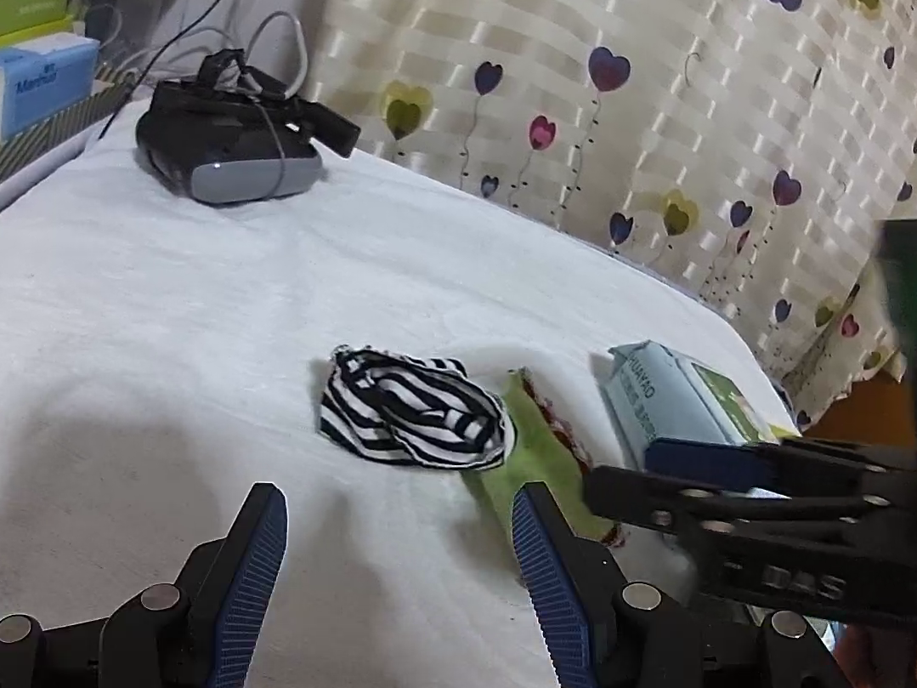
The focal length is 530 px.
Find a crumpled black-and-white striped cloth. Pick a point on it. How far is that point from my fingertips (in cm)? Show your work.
Where the fingertips would meet: pixel (396, 495), depth ≈ 13.1 cm
Crumpled black-and-white striped cloth: pixel (411, 411), depth ≈ 21.9 cm
Forward = object depth - fingertip depth = 21.9 - 13.1 = 8.8 cm
Right of the fingertips ≈ 0.6 cm
Down from the fingertips ≈ -1.3 cm
Total distance = √(forward² + right² + down²) = √(8.8² + 0.6² + (-1.3)²) = 8.9 cm
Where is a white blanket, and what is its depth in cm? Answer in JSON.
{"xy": [127, 334], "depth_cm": 23.7}
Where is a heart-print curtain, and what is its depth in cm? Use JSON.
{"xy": [696, 36], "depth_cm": 50.9}
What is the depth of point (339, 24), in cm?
48.2
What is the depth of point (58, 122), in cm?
34.5
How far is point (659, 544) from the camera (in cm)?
26.1
